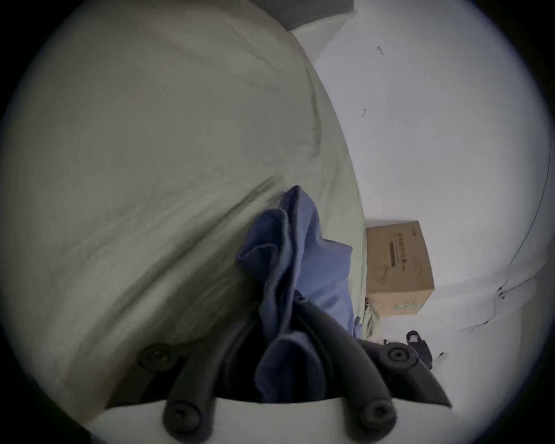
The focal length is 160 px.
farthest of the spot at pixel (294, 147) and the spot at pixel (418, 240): the spot at pixel (418, 240)
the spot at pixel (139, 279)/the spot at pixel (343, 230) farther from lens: the spot at pixel (343, 230)
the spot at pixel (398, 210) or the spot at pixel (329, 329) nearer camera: the spot at pixel (329, 329)
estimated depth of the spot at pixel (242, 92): 13 centimetres
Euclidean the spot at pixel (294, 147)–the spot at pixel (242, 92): 11 centimetres
